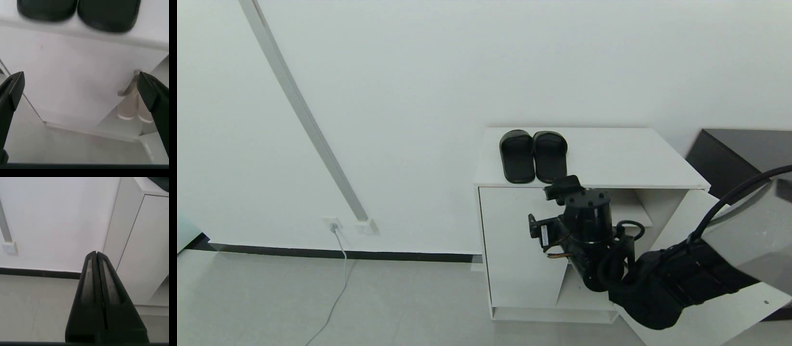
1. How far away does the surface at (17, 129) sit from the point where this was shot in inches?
35.3 inches
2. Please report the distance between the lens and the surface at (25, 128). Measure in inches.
35.5 inches
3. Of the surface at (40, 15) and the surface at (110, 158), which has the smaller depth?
the surface at (40, 15)
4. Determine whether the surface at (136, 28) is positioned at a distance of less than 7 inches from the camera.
no
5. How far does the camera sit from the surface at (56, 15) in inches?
8.6 inches
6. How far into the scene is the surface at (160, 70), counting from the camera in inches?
19.5 inches
